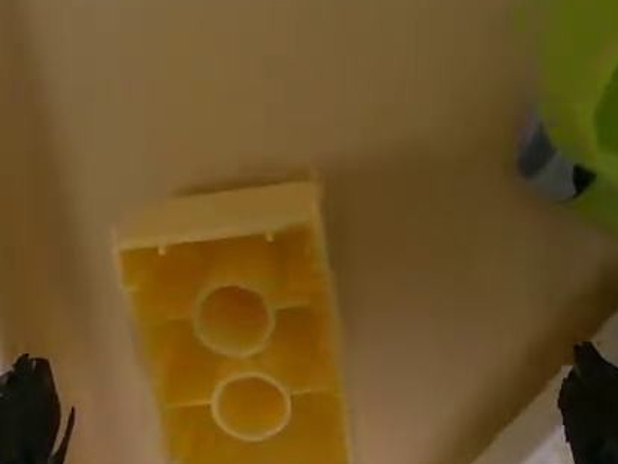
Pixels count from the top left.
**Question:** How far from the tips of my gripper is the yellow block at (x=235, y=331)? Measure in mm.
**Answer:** 15

